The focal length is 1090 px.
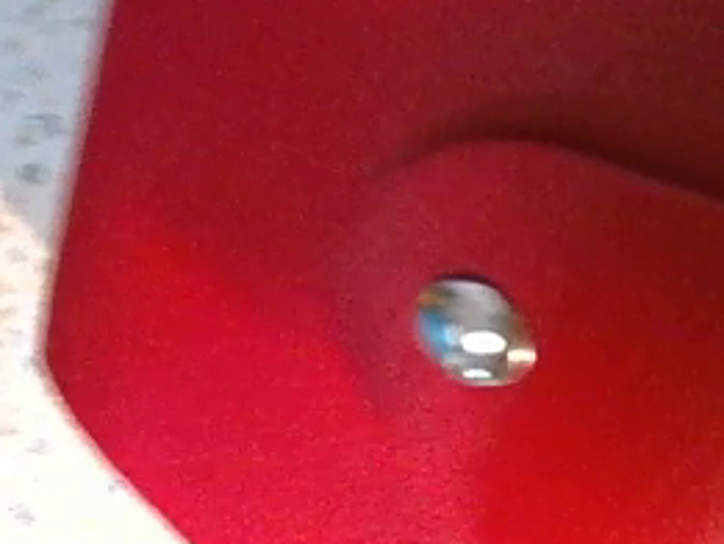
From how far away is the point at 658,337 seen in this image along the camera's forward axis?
0.265ft

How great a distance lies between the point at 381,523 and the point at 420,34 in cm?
4.7

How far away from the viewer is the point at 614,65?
0.260 feet

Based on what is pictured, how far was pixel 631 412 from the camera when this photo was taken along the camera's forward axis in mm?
84

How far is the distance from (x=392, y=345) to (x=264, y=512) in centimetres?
3.1

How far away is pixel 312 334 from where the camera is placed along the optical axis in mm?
105

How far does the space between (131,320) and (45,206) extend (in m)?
0.038

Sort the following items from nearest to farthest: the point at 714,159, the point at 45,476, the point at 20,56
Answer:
the point at 714,159 < the point at 20,56 < the point at 45,476

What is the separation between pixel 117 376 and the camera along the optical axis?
0.128 metres

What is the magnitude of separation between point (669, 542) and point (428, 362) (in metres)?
0.025

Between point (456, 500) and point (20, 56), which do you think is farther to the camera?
point (20, 56)

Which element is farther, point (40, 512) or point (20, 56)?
point (40, 512)

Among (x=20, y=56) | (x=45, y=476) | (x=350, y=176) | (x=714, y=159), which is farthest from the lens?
(x=45, y=476)

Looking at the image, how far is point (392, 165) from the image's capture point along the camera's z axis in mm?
93

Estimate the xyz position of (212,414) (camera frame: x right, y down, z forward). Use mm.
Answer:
(-16, 16, 118)

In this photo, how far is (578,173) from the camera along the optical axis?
0.262ft

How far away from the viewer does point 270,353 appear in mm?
109

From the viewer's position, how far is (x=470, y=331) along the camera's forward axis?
0.295ft

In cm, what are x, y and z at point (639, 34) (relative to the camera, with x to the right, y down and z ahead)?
(2.0, -1.7, 7.7)

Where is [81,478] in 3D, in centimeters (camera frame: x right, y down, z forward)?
(-4.4, 3.2, 16.9)

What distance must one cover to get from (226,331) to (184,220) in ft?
0.040
